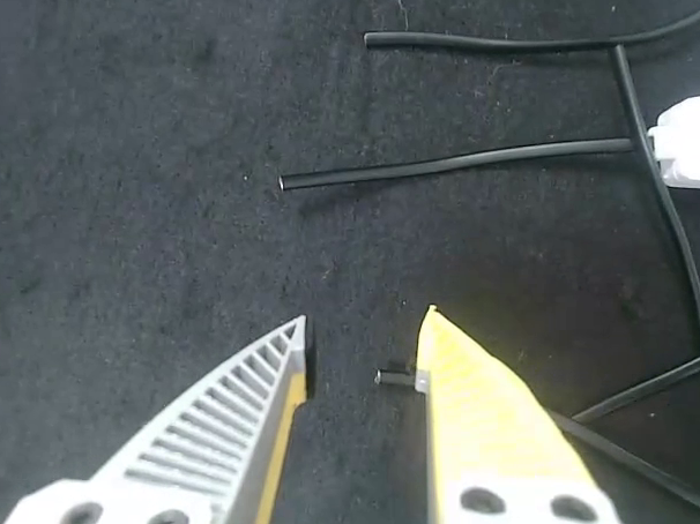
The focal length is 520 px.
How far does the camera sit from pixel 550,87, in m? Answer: around 0.193 metres
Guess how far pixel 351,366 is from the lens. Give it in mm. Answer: around 193 millimetres
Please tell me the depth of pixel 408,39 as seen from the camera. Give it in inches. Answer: around 7.7 inches
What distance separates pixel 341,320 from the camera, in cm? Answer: around 19.3 centimetres
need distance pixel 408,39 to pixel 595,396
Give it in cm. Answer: around 14.6 centimetres
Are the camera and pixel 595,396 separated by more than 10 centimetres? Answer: yes
